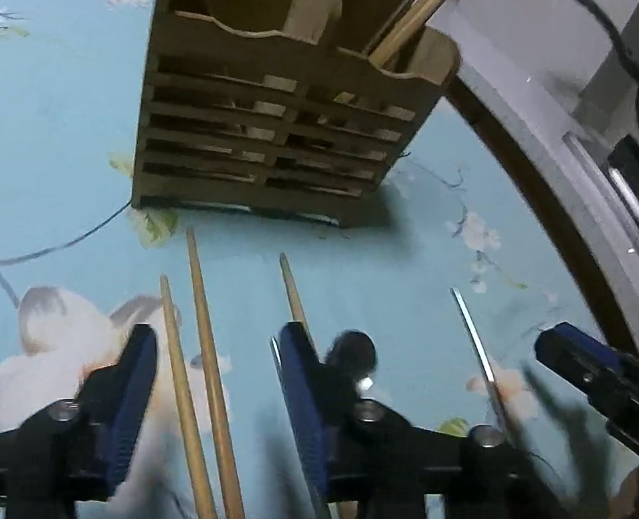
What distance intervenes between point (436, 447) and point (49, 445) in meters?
0.08

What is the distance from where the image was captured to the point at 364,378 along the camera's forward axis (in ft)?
0.69

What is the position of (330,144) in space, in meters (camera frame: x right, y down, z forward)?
(0.007, -0.061, 0.216)

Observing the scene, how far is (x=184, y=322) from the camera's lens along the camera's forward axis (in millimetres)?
189

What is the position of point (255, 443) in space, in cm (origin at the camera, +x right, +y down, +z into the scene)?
(-2.5, 8.3, 17.2)

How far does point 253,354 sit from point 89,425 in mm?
126

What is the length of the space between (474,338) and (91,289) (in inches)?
9.55

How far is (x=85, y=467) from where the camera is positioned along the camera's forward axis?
63mm

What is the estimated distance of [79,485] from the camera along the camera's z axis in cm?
6.1

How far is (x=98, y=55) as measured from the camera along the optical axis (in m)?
0.27

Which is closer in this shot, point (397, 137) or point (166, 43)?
point (166, 43)

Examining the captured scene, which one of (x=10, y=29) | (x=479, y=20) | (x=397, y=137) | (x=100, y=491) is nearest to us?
(x=100, y=491)

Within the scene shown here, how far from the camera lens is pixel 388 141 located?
0.22 m

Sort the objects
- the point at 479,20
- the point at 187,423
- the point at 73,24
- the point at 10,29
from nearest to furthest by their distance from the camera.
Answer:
the point at 187,423 → the point at 10,29 → the point at 73,24 → the point at 479,20

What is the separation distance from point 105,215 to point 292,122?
0.364 feet

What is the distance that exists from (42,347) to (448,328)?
239mm

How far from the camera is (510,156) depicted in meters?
0.48

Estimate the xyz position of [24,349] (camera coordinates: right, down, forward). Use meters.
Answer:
(-0.125, 0.043, 0.144)

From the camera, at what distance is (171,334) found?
0.18 m

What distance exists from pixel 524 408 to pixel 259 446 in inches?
7.86

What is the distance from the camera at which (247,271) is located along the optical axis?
222 mm

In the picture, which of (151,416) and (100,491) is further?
(151,416)

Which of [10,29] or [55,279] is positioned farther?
[10,29]
